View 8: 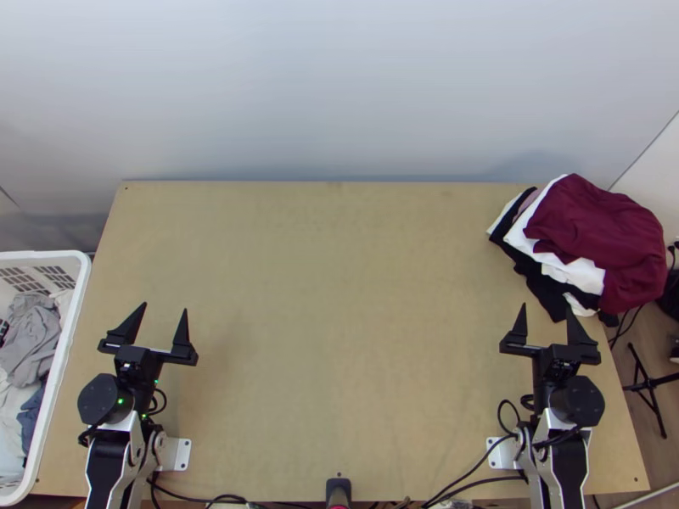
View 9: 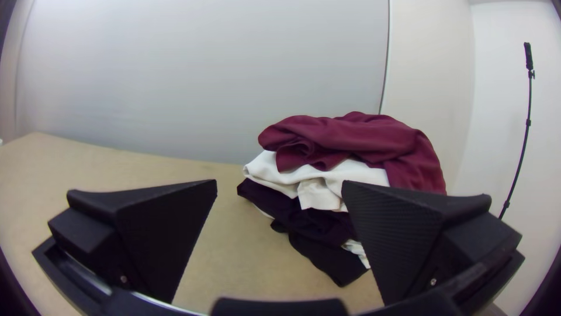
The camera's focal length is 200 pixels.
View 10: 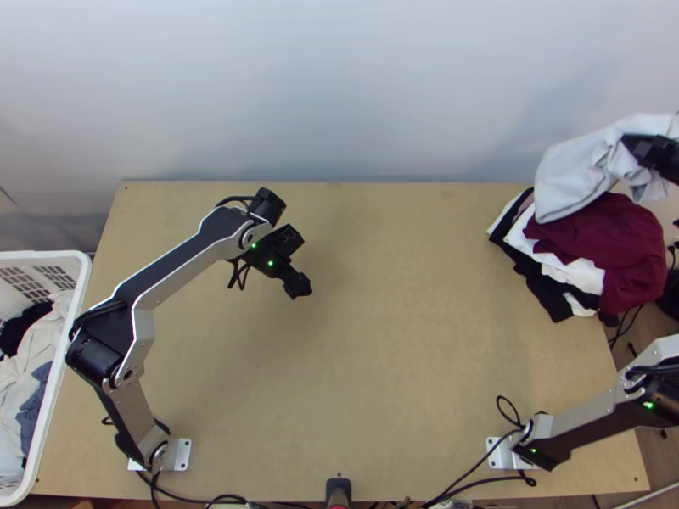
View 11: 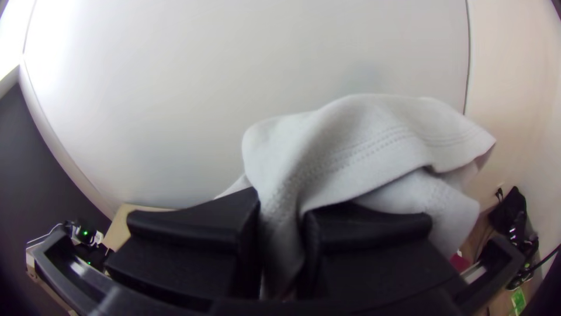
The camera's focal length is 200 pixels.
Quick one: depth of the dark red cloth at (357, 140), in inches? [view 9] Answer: 9.3 inches
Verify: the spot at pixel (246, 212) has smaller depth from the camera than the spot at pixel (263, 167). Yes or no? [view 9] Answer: no
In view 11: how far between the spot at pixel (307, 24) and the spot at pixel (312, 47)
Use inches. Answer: 1.7 inches
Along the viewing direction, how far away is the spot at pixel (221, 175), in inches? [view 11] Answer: 22.7 inches
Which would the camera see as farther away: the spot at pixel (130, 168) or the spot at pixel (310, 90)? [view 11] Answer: the spot at pixel (130, 168)
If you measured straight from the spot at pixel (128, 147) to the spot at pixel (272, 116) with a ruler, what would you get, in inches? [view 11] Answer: 21.2 inches
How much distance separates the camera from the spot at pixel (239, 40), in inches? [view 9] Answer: 21.5 inches
